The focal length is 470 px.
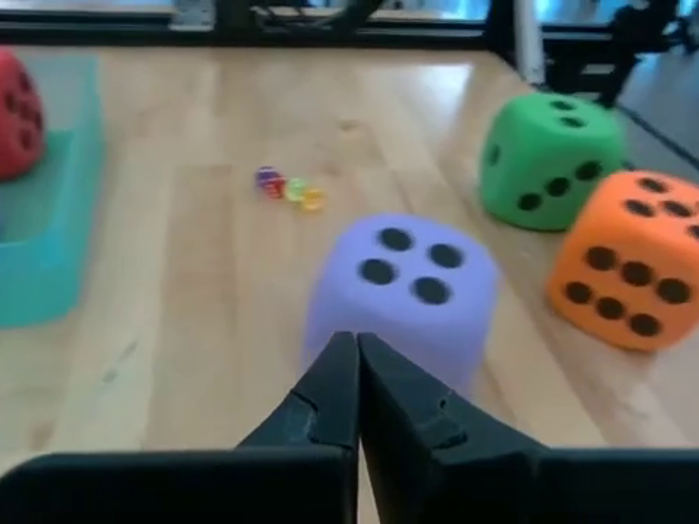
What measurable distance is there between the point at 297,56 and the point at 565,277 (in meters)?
0.452

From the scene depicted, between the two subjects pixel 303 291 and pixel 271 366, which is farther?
pixel 303 291

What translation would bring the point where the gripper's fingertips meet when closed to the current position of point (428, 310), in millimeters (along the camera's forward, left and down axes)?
(94, -32, 1)

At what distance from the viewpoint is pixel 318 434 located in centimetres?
6.2

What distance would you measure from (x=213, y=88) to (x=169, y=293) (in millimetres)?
306

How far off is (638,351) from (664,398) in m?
0.033

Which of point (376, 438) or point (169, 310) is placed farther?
point (169, 310)

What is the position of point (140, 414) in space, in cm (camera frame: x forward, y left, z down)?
(23.4, 10.8, 7.9)

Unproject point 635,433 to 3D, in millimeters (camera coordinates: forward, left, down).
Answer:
(267, -155, 93)

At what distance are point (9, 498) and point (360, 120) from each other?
0.490 m

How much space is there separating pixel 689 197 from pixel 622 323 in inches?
3.30

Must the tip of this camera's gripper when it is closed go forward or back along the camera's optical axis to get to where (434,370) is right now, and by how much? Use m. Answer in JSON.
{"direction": "forward", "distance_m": 0.094}

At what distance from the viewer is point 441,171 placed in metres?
0.439

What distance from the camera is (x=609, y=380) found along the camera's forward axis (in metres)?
0.290

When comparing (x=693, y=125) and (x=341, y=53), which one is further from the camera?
(x=693, y=125)

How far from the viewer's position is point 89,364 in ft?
0.820

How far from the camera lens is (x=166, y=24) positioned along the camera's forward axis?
60.3 centimetres

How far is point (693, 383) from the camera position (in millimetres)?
298

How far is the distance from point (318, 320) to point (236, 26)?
1.744ft

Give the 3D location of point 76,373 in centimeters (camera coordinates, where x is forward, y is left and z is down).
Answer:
(24.5, 15.0, 6.1)

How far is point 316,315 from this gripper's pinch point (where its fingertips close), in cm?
10.9

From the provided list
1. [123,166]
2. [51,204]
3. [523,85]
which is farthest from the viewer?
[523,85]

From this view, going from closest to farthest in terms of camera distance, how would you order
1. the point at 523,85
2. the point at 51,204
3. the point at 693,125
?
the point at 51,204 → the point at 523,85 → the point at 693,125

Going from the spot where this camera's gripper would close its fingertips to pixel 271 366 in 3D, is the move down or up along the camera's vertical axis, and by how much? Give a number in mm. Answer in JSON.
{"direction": "down", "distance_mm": 39}

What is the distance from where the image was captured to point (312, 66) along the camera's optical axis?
584 mm

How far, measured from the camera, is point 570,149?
0.339 metres

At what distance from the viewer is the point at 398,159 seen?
446 mm
